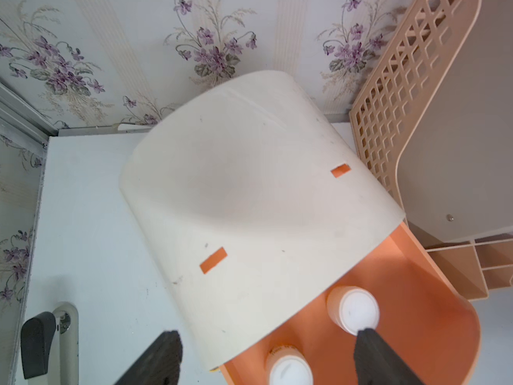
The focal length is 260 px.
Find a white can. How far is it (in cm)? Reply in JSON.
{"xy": [288, 369], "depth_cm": 18.9}
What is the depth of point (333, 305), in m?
0.216
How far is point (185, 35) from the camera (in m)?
0.349
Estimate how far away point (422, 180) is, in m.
0.362
